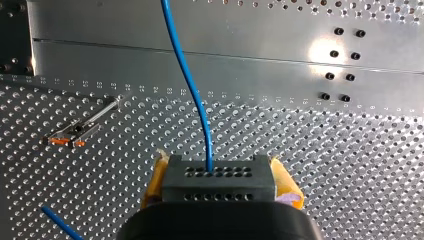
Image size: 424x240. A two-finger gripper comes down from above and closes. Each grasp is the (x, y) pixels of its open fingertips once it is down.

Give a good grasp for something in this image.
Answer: [[74, 112], [74, 153]]

